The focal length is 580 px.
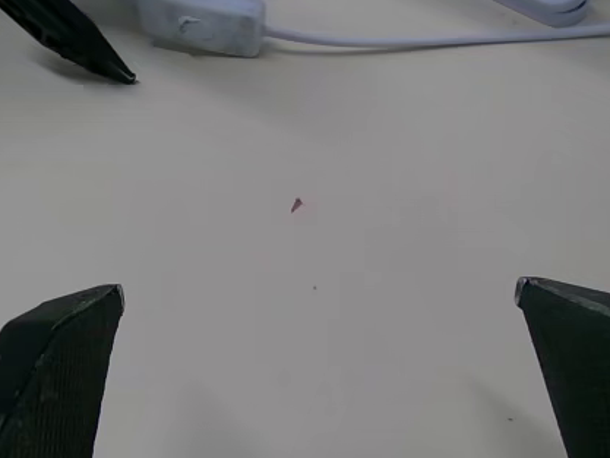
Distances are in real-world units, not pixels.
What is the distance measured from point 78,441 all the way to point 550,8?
0.282 m

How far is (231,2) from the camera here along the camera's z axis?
26.0cm

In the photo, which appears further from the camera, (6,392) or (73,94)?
(73,94)

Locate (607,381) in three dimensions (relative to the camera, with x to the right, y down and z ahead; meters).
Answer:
(0.040, 0.020, 0.078)

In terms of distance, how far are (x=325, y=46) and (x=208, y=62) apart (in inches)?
2.20

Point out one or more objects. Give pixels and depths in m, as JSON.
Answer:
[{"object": "switch", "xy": [204, 22], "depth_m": 0.266}]

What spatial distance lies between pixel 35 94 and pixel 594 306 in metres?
0.253

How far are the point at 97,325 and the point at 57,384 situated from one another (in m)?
0.018

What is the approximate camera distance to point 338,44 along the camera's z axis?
276 mm

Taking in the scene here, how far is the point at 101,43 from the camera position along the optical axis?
0.255 metres

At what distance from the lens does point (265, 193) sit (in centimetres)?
21.7

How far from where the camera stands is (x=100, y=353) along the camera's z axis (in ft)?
0.290

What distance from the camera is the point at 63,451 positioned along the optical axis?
2.78 inches

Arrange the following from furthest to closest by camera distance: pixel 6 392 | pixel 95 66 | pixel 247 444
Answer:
pixel 95 66
pixel 247 444
pixel 6 392

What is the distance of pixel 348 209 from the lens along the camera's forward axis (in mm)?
210

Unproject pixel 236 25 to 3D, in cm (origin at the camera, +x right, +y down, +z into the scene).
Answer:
(-3.1, -9.2, 26.2)

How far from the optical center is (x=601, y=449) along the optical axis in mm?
78

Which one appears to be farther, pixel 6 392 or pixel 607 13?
pixel 607 13
